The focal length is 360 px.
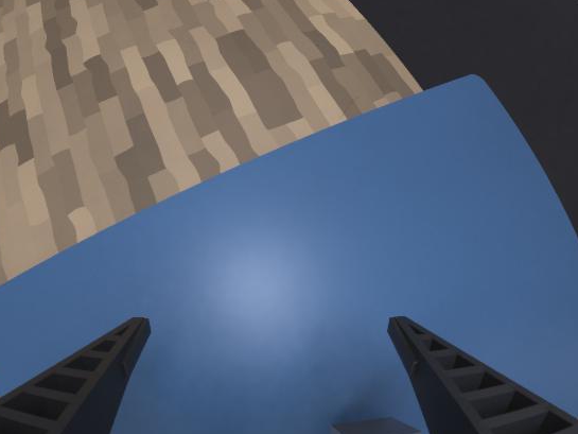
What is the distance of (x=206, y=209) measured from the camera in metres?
0.199

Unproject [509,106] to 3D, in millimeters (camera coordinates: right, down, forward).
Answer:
(1164, -581, 1588)

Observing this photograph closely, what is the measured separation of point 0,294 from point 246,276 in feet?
0.498

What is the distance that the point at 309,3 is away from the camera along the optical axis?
10.53 inches

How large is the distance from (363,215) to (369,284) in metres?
0.042

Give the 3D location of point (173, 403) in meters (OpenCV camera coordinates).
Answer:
(-0.060, 0.098, 0.165)

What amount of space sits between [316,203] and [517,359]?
0.181 m

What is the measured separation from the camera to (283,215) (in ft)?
0.676

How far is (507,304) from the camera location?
21.6 cm

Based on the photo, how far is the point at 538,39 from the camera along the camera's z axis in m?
1.911

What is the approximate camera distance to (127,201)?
0.194 meters

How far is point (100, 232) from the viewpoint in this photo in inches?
7.26

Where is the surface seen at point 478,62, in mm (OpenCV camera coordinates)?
(1039, -840, 1647)

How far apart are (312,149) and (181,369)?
151 millimetres

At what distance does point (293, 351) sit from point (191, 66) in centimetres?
19.6

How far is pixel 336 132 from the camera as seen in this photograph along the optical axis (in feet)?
0.753

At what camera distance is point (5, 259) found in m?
0.169
